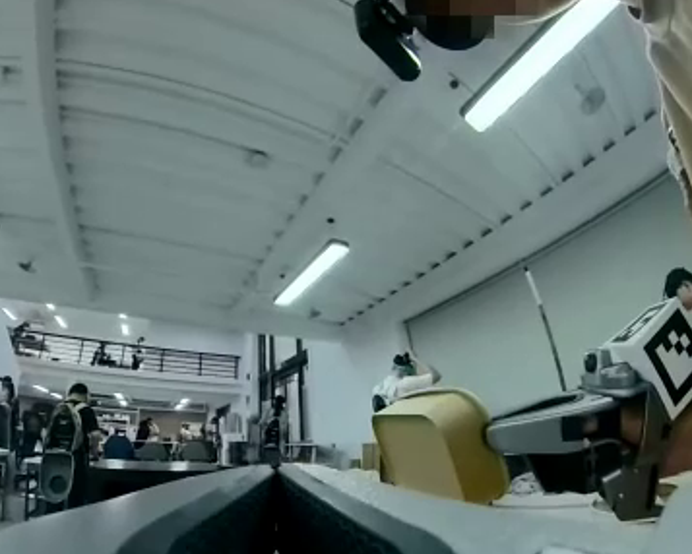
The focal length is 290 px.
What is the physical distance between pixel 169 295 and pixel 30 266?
1.752 m

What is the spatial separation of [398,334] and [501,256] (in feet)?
5.542

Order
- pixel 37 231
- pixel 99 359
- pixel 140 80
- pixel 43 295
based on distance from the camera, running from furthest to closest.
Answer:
pixel 99 359 > pixel 43 295 > pixel 37 231 > pixel 140 80

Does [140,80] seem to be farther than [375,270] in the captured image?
No

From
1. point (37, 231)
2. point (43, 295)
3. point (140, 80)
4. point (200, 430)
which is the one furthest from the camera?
point (200, 430)

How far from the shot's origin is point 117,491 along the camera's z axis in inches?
16.92

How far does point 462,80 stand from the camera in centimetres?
171.2

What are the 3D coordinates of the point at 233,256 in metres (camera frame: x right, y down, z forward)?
(-1.164, -0.233, 2.906)

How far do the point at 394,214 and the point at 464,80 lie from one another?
1277 mm

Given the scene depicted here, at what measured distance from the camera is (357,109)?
180.2 centimetres

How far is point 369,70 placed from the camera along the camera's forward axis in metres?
1.589

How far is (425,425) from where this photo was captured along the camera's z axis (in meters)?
0.246

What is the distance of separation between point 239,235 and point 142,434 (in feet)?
14.984

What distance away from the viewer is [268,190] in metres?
2.248

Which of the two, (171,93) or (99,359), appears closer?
(171,93)

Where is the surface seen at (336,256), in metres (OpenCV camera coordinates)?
(-0.080, -0.176, 2.537)

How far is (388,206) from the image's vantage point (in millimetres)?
2649

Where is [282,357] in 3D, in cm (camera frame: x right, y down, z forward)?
(-118.7, 153.4, 530.6)

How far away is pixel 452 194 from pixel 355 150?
111.4cm

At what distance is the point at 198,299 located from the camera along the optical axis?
356.1 centimetres

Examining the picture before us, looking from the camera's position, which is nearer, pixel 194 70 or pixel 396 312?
pixel 194 70

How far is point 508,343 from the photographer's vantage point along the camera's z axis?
3159mm

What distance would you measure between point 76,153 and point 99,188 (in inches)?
14.43
